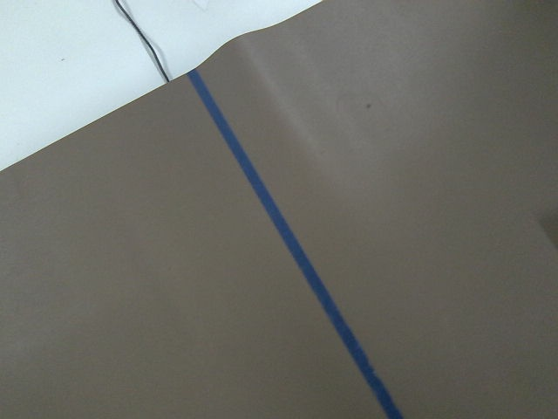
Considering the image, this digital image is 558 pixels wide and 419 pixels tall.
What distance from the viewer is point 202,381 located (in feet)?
1.029

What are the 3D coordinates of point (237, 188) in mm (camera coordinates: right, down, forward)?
(-36, -21, 349)

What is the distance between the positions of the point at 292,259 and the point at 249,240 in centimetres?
3.9

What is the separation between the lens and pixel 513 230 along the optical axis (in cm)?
32.0

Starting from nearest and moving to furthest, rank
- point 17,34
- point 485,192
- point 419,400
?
point 419,400, point 485,192, point 17,34

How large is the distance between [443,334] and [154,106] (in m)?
0.313

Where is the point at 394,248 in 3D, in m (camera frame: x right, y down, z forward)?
(0.092, 0.029, 0.325)

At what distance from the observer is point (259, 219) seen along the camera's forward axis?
0.341 metres

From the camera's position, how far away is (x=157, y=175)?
35.8cm

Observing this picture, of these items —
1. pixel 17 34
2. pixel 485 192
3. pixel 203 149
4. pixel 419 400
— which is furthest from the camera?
pixel 17 34

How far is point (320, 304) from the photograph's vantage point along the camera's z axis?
1.049ft

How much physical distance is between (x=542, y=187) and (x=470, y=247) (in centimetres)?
7.8

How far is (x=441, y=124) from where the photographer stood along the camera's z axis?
1.138 ft

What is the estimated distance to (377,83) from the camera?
0.362 meters

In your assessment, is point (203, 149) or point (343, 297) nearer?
point (343, 297)

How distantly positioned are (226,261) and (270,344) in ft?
0.246

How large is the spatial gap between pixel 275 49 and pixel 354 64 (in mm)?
75

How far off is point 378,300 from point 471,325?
0.070m

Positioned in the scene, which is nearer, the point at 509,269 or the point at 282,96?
the point at 509,269

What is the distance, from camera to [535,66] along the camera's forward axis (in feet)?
1.152

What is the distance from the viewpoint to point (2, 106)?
504 mm

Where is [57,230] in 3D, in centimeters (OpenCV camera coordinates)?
(-19.3, 1.6, 35.4)
